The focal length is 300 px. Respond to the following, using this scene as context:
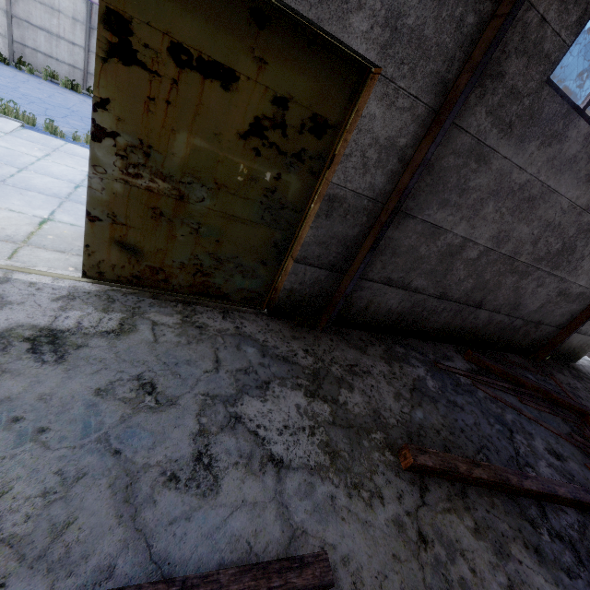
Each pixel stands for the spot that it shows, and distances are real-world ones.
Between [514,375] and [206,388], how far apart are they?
726cm

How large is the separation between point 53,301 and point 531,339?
36.7ft

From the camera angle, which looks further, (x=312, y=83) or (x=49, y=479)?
(x=312, y=83)

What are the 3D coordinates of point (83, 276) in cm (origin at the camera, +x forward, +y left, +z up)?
(422, 303, 27)

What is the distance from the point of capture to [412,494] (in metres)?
3.54

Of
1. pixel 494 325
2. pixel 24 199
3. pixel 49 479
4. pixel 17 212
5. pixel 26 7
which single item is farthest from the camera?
pixel 26 7

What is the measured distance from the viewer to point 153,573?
7.03ft

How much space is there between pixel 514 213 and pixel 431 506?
5.12 meters

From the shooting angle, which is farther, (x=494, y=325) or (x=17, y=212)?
(x=494, y=325)

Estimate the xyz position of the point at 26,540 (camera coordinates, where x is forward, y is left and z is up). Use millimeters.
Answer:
(2027, 1847, -1688)

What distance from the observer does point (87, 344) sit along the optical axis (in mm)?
3434

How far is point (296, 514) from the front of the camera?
9.34 ft

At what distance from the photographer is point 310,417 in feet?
12.7

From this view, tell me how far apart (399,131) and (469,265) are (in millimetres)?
3320

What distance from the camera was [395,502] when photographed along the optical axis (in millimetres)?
3367

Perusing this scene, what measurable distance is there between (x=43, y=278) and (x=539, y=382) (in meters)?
11.0

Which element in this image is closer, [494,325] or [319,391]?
[319,391]

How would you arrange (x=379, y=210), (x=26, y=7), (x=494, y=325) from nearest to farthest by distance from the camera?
(x=379, y=210), (x=494, y=325), (x=26, y=7)

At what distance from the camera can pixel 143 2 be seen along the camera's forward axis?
2834mm

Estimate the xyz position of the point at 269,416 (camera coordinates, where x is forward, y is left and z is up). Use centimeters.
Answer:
(363, 31, -149)

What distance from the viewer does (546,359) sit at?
9641 mm

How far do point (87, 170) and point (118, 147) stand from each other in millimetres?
5492

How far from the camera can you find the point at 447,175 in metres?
4.62
